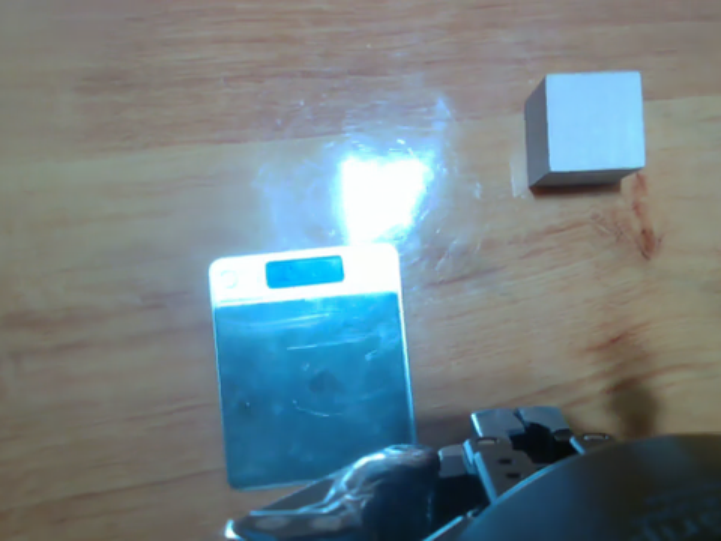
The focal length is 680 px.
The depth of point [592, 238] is thirty-nine centimetres.
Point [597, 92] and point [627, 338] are fourteen centimetres apart.
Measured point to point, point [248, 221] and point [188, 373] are nine centimetres apart.
